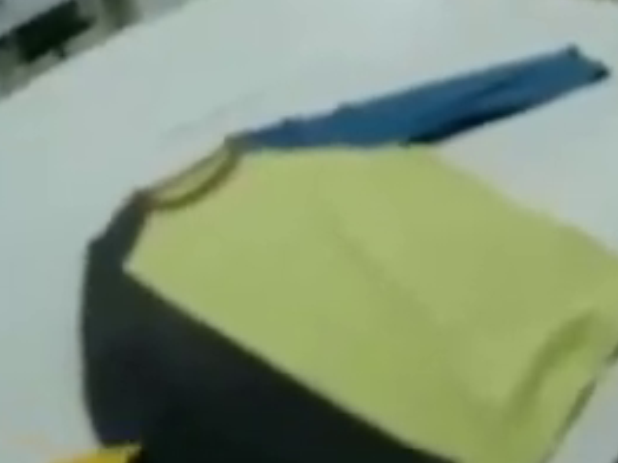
how far point (388, 192) from point (182, 450)
(a) 0.16 meters (b) 0.27 meters
Answer:
b
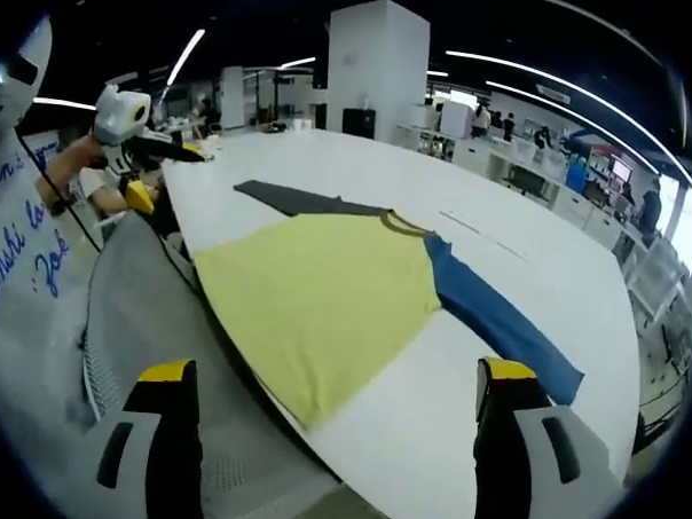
how far point (367, 120) from point (305, 252)
(a) 5.83 meters (b) 0.61 meters (c) 1.29 meters (d) 2.74 meters
Answer:
d
